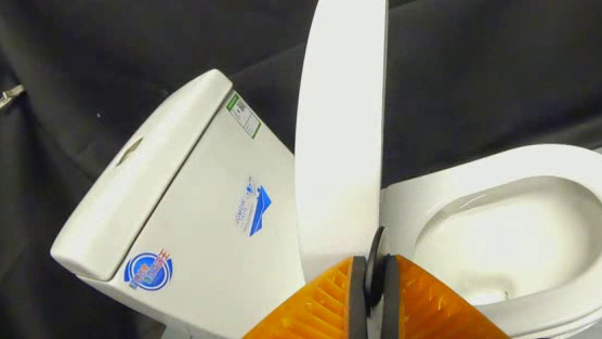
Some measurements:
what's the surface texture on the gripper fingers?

Ridged, with parallel ribs.

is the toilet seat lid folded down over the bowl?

No, the lid is up.

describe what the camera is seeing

A white toilet with stickers on its tank and its lid raised sits in front of black cloth, with orange gripper fingers at the bottom of the view.

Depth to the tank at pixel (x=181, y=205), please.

364 mm

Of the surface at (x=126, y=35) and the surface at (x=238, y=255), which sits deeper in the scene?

the surface at (x=126, y=35)

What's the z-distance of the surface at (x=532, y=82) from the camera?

736 mm

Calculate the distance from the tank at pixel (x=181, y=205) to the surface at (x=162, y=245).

59 mm

